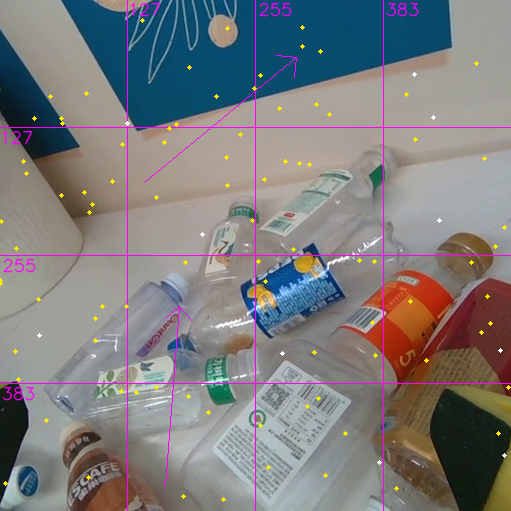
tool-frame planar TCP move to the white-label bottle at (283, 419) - right by 3.9 centimeters / down by 15.7 centimeters
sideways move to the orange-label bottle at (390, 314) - right by 11.7 centimeters
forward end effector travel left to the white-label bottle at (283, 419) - 13.6 centimeters
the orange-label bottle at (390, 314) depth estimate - 29.9 centimeters
